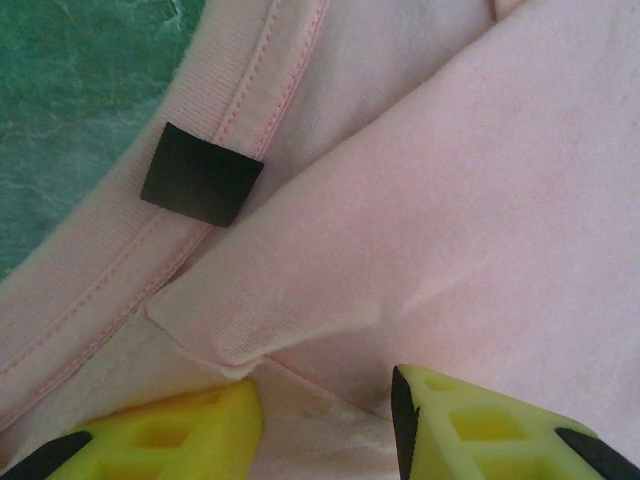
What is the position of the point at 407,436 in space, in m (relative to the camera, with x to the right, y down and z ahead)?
(0.019, 0.041, 0.081)

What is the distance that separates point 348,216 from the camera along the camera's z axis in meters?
0.096

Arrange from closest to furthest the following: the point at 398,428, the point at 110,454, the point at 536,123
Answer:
the point at 110,454 < the point at 398,428 < the point at 536,123

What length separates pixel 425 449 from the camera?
0.068 metres

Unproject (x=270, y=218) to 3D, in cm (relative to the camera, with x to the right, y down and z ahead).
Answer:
(-1.0, -0.5, 9.1)

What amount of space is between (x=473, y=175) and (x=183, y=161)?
0.074m

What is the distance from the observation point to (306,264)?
0.308ft

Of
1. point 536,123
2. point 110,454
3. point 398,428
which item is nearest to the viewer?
point 110,454

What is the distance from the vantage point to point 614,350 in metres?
0.131

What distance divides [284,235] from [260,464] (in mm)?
61

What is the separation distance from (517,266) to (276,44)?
0.301 feet

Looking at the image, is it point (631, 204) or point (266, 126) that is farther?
point (631, 204)

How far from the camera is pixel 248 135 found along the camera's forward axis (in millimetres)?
89

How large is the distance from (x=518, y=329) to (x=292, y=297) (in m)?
0.075

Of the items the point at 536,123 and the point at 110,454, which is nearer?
the point at 110,454

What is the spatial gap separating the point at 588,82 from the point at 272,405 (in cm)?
12.6

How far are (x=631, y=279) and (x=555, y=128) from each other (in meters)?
0.059

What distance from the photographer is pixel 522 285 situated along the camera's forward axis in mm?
120

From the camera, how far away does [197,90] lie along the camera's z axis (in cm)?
8.3

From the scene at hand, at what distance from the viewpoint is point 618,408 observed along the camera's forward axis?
133 mm

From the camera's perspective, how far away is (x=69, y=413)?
3.18 inches

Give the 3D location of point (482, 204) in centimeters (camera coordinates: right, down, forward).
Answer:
(4.6, -1.0, 10.8)

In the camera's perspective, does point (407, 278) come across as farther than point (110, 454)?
Yes
